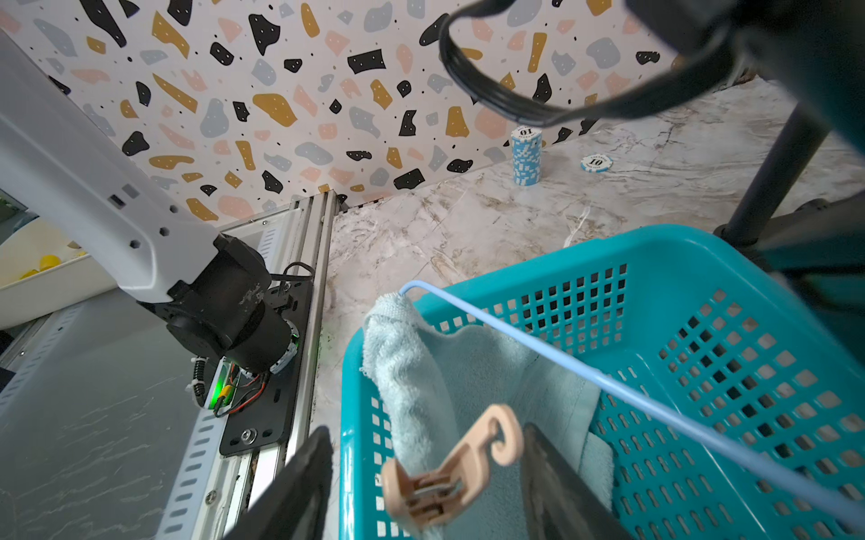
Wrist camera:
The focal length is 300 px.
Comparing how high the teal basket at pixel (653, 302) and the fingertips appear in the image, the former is higher.
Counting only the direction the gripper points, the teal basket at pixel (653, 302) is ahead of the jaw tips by 13.7 cm.
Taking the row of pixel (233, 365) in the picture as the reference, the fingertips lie below it.
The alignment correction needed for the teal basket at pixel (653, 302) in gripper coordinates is 17.4 cm to the right and 3.9 cm down.
